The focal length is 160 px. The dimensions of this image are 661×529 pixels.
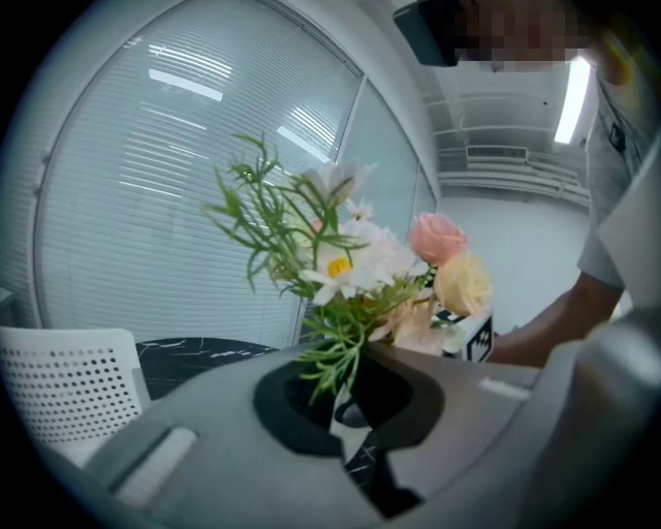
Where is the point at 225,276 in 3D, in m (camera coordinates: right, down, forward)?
(-0.387, 0.049, 0.483)

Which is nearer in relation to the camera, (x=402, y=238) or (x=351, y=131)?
(x=351, y=131)

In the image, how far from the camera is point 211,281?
17.74 inches

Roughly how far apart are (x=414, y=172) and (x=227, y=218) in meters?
1.727

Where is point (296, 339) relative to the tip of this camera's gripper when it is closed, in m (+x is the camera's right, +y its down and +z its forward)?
(-0.192, 0.319, 0.584)

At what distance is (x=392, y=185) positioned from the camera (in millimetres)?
1128

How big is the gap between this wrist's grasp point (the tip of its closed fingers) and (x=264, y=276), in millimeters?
560

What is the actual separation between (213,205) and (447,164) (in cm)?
309.2

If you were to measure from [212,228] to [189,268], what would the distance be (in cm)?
14.8

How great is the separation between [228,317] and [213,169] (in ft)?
1.725

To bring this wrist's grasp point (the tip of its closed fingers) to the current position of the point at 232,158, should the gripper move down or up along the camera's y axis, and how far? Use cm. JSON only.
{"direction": "up", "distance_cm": 40.4}

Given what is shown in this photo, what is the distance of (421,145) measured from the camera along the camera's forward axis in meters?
1.433

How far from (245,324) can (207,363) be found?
0.227 m

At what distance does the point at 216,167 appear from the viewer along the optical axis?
38.4cm

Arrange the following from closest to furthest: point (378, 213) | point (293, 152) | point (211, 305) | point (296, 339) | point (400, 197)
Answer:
point (211, 305) → point (293, 152) → point (296, 339) → point (378, 213) → point (400, 197)

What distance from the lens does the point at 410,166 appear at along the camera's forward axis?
1.310 metres

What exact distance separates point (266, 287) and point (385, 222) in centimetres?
94.6

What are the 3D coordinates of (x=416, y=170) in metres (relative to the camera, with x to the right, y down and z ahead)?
(0.880, -0.989, 1.427)

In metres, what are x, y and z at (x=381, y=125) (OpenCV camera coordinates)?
(0.342, -1.011, 0.902)

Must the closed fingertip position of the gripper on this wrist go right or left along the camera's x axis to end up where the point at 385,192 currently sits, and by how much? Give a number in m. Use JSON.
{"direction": "right", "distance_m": 0.368}

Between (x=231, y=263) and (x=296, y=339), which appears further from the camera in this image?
(x=296, y=339)

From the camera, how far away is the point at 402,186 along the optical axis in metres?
1.239

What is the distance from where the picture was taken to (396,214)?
1233 millimetres

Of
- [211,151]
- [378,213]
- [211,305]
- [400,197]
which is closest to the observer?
[211,151]

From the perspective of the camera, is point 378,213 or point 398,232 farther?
point 398,232

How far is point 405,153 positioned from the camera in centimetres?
120.1

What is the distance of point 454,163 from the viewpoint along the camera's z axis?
1.905 m
